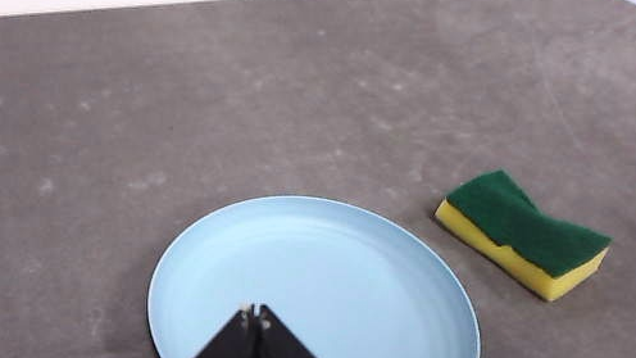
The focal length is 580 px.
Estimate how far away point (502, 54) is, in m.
0.755
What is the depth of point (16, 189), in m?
0.461
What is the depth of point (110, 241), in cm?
42.5
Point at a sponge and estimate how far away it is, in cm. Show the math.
Position in the image: (550, 254)
Endpoints: (500, 266), (537, 207)
Span in the image = √((537 − 500)² + (266 − 207)²) = 70 px
Real span ≈ 5.1 cm
Depth = focal length × real span ÷ span in the image = 580 × 5.1 ÷ 70 = 42.3 cm
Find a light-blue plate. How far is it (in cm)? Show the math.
Position in the image: (375, 303)
Endpoints: (159, 264), (479, 344)
Span in the image = √((479 − 159)² + (344 − 264)²) = 330 px
Real span ≈ 20.7 cm
Depth = focal length × real span ÷ span in the image = 580 × 20.7 ÷ 330 = 36.4 cm
